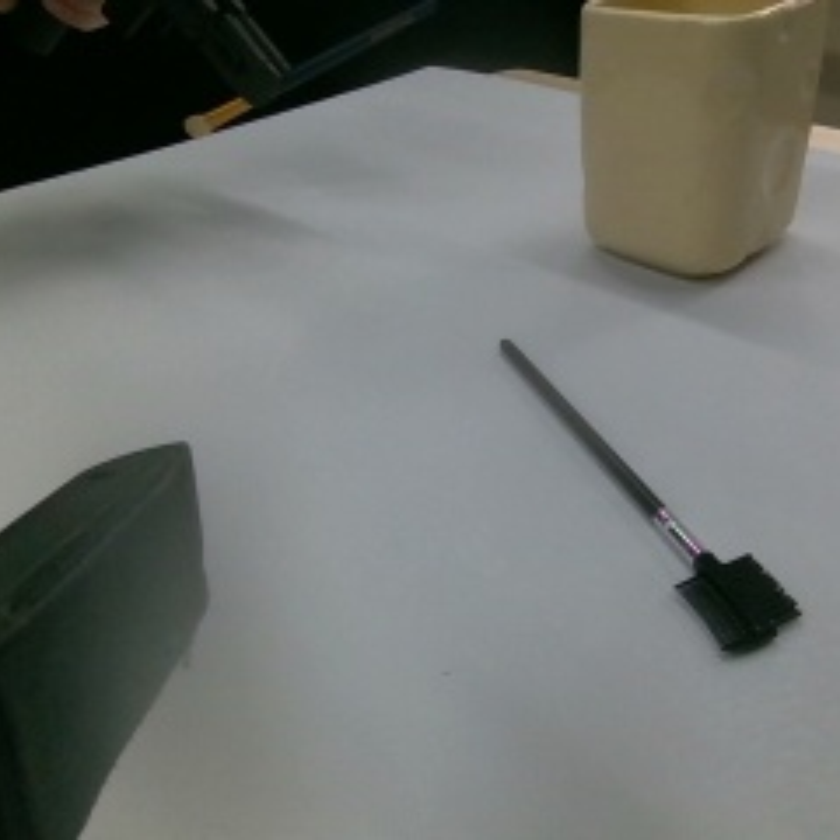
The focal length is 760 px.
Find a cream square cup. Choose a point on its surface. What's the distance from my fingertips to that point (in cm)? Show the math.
Where the fingertips would meet: at (556, 462), depth ≈ 11.2 cm
Cream square cup: at (701, 68), depth ≈ 28.4 cm
Ahead = object depth - fingertip depth = 28.4 - 11.2 = 17.2 cm
Right of the fingertips ≈ 6.9 cm
Down from the fingertips ≈ -13.8 cm
Straight-line distance = √(ahead² + right² + down²) = √(17.2² + 6.9² + (-13.8)²) = 23.1 cm
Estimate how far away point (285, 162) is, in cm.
52.5
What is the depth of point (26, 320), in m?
0.369
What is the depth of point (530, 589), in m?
0.215
